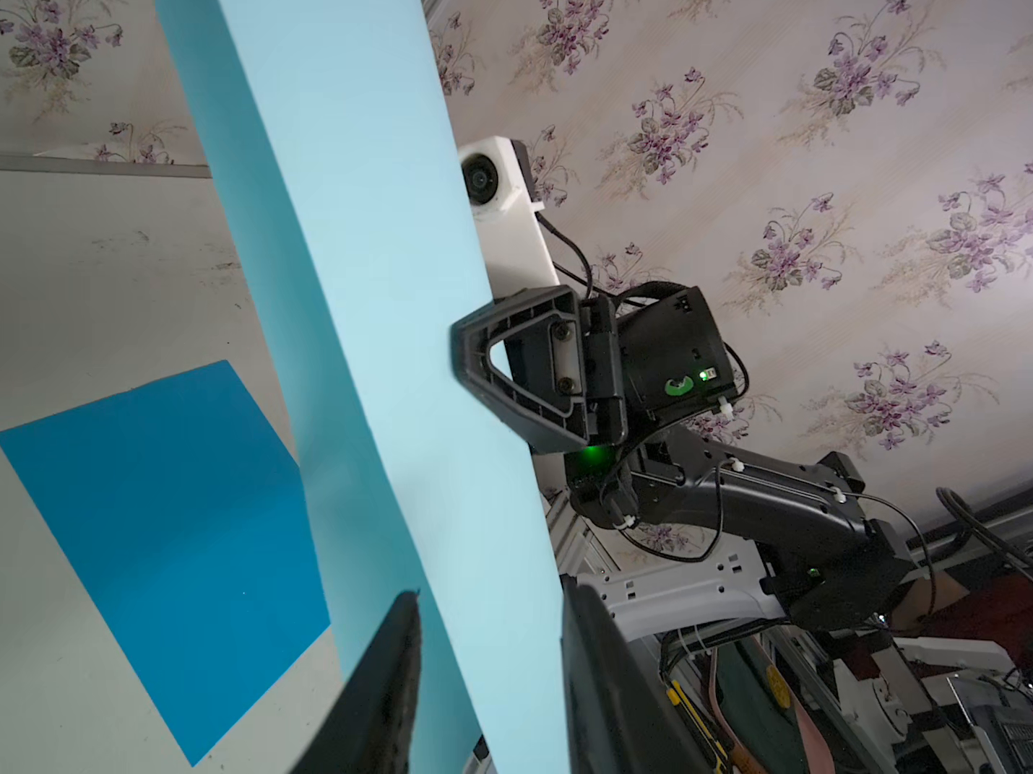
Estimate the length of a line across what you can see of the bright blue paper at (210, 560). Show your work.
Real size ≈ 29.7 cm
Edges: (113, 396), (279, 676)
Size in pixels = √((279 − 113)² + (676 − 396)²) = 326 px
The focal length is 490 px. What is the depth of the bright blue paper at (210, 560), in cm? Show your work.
Distance from the camera = focal length × real size / size in pixels = 490 × 29.7 / 326 = 44.6 cm
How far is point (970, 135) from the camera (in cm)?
55.8
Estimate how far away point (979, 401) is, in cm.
59.8
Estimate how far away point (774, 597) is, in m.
0.429
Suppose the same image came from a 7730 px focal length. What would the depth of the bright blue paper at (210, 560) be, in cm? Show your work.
Distance from the camera = focal length × real size / size in pixels = 7730 × 29.7 / 326 = 704.2 cm
